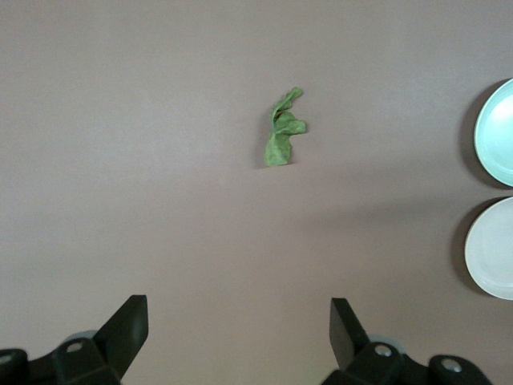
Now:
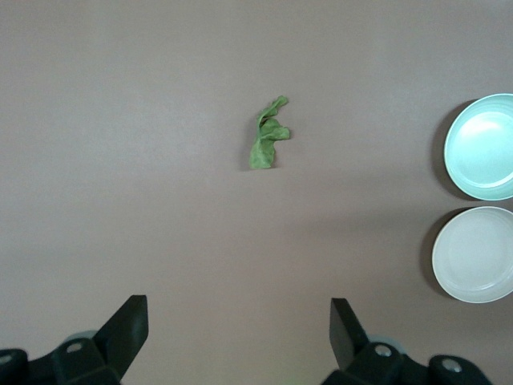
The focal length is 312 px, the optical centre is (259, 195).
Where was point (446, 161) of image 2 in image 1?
[476, 148]
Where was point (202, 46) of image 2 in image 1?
[210, 40]
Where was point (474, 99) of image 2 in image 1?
[507, 79]
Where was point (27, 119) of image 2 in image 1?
[36, 126]
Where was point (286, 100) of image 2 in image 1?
[300, 92]
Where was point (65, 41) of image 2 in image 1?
[69, 43]
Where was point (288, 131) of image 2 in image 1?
[304, 124]
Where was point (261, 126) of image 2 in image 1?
[276, 120]
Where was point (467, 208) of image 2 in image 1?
[502, 198]
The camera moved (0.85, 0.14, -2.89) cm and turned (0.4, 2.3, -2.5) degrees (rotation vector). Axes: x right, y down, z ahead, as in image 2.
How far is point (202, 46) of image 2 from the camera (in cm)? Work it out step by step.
Match in image 1: (210, 40)
Lens distortion: small
Corrected for the turn = (210, 40) rotated by (-0.4, -2.3, 2.5) degrees = (204, 39)
Parallax in y = 39 - 46 = -7 px, too small to triangulate
Estimated depth ~ 57.9 cm
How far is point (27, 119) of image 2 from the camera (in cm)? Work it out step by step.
Match in image 1: (36, 126)
Lens distortion: small
Corrected for the turn = (36, 126) rotated by (-0.4, -2.3, 2.5) degrees = (20, 116)
Parallax in x = 20 - 27 = -7 px, too small to triangulate
Estimated depth ~ 60.0 cm
